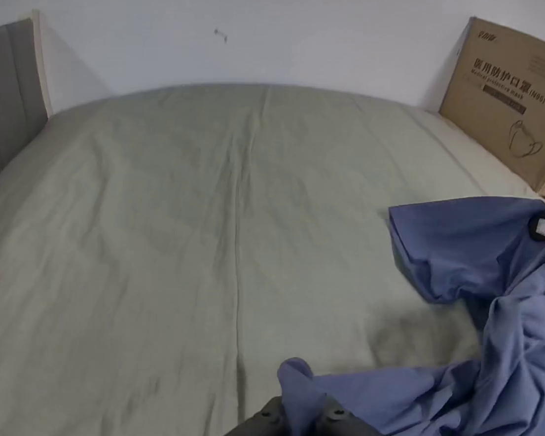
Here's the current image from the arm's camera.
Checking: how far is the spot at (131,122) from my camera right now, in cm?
About 58.6 cm
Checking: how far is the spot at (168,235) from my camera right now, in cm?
About 30.6 cm
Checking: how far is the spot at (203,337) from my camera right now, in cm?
About 21.5 cm
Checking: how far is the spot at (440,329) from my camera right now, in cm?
About 23.3 cm
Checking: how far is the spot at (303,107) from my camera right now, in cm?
About 71.5 cm
